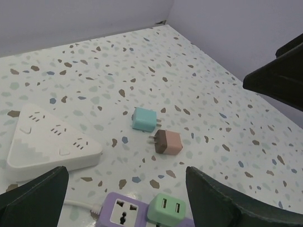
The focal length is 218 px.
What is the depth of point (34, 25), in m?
0.485
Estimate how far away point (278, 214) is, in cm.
6.9
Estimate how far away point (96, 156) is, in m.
0.339
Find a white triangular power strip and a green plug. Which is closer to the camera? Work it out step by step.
White triangular power strip: pixel (50, 139), depth ~ 32.0 cm
Green plug: pixel (166, 209), depth ~ 26.7 cm
Depths: 26.7 < 32.0
Closer to the camera: green plug
